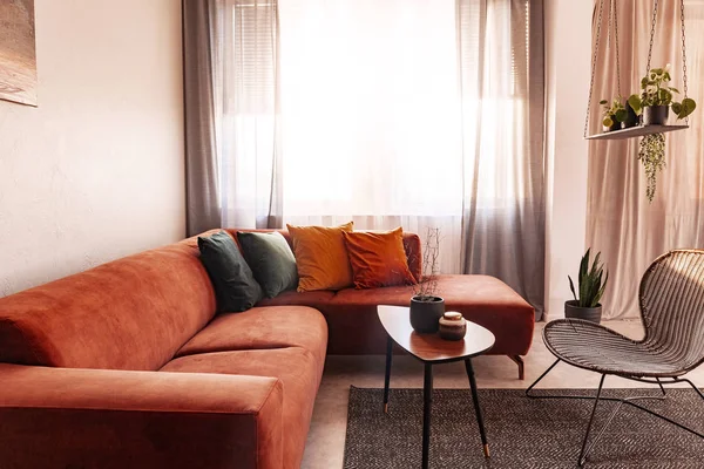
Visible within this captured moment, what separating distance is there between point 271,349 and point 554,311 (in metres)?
2.63

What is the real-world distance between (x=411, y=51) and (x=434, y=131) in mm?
628

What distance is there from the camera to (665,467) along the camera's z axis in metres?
1.95

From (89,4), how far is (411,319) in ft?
6.94

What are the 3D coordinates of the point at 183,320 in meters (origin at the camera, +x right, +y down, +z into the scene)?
(-0.73, 0.37, 2.23)

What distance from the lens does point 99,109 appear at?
2.53 m

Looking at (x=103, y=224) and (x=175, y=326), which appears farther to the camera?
(x=103, y=224)

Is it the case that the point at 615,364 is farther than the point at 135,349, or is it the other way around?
the point at 615,364

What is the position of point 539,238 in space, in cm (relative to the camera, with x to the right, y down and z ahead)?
(143, 3, 391)

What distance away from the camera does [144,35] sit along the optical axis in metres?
3.11

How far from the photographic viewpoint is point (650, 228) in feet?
13.3

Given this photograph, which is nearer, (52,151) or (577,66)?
(52,151)

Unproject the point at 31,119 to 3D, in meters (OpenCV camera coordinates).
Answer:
(-1.26, -0.45, 2.02)

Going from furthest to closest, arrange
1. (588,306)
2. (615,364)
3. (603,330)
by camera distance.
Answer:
1. (588,306)
2. (603,330)
3. (615,364)

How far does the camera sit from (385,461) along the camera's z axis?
1.99m

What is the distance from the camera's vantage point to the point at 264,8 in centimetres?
377

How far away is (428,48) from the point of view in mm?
3855

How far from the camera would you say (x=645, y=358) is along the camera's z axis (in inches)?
88.7

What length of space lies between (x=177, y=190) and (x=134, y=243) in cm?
84

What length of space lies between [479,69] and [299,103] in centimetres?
136

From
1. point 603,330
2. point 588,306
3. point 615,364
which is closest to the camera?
point 615,364

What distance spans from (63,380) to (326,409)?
1.41 m

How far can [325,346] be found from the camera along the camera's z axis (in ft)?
8.39
